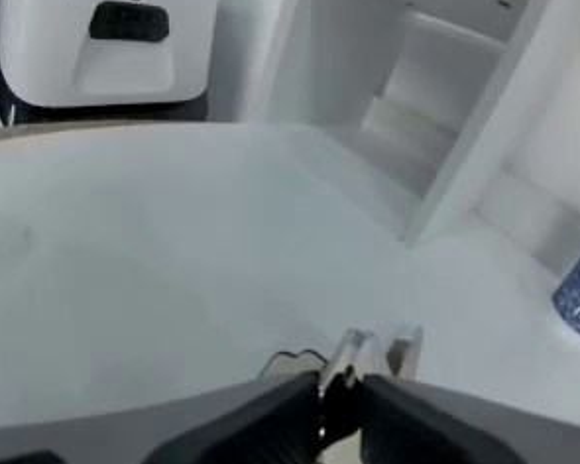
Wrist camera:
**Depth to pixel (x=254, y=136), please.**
approximately 39.1 centimetres

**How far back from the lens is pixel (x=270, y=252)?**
approximately 22.2 centimetres

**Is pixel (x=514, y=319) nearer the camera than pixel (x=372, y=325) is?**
no

